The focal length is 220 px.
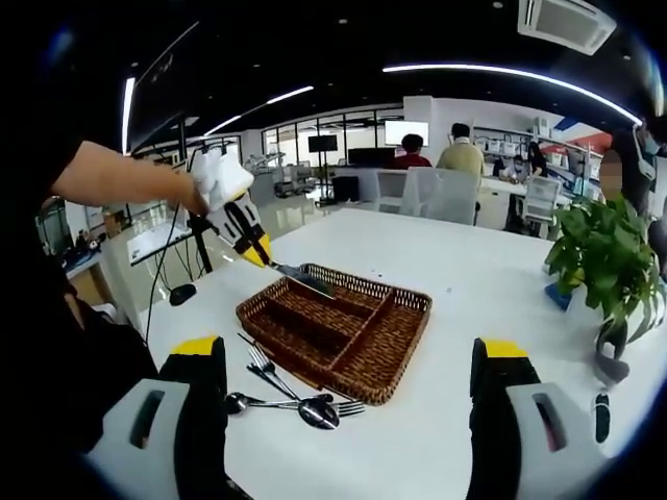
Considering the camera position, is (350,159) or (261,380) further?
(350,159)

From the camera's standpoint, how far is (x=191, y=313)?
1.542ft

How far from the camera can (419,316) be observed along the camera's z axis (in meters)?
0.45

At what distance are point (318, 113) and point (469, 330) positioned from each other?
666.3cm

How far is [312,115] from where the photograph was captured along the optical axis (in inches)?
222.22

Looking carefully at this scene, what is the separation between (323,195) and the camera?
5.37m

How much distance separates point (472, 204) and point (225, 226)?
1187 mm

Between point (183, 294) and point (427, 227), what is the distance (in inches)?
42.87

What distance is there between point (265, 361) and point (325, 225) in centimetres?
80.5

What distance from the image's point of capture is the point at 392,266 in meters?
0.71

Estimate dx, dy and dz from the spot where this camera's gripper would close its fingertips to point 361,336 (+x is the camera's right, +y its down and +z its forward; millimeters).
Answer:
(18, 117, 250)

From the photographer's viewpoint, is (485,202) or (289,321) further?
(485,202)

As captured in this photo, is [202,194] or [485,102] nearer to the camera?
[202,194]

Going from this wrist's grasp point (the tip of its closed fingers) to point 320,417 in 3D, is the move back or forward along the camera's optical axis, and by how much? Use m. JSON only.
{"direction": "forward", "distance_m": 0.121}

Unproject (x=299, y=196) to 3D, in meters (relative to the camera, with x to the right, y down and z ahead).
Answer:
(-1.228, -1.267, 5.775)

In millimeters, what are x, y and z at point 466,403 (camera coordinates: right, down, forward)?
(195, 258, 241)

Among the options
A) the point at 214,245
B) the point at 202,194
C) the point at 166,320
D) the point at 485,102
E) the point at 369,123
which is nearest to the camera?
the point at 202,194

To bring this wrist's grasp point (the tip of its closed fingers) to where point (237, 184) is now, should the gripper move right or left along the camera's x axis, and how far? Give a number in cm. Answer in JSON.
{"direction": "left", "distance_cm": 15.4}

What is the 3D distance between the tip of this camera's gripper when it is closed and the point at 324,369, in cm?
22.3

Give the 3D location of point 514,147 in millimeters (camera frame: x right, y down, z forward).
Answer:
(3906, -2211, 3588)

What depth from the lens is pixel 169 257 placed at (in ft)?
8.93

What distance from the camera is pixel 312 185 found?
5911 mm

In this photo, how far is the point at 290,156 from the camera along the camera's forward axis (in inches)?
242.38

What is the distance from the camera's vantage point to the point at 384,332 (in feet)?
1.37

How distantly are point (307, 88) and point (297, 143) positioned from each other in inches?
81.15

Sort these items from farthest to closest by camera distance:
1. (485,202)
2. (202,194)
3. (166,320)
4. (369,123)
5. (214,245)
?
(369,123) → (214,245) → (485,202) → (166,320) → (202,194)

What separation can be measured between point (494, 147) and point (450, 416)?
5.49 metres
